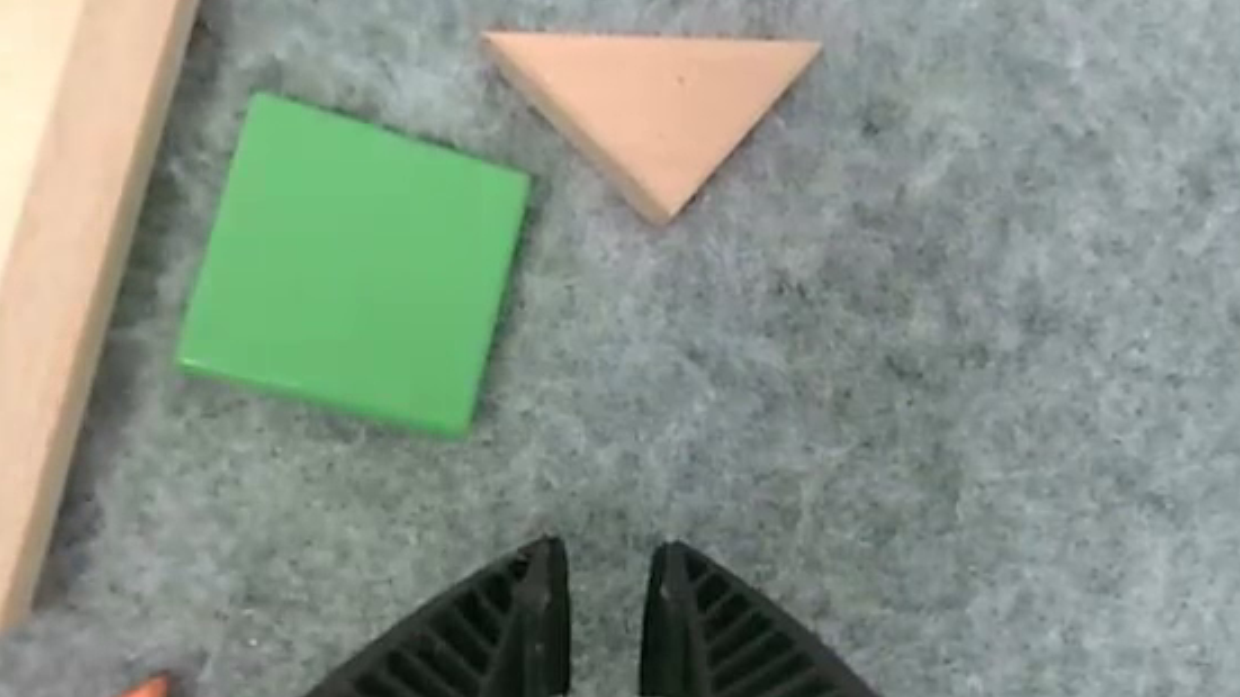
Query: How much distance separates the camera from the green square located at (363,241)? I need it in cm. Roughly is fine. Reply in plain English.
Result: The range from the camera to the green square located at (363,241) is 12 cm.
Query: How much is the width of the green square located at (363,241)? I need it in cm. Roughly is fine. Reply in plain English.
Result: Side to side, the width of the green square located at (363,241) is about 3 cm.
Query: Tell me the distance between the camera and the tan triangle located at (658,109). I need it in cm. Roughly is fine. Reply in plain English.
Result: Looking through the camera, the tan triangle located at (658,109) is about 13 cm away.
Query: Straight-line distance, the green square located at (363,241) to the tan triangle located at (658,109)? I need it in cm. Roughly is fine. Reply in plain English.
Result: The direct distance between the green square located at (363,241) and the tan triangle located at (658,109) works out to 4 cm.
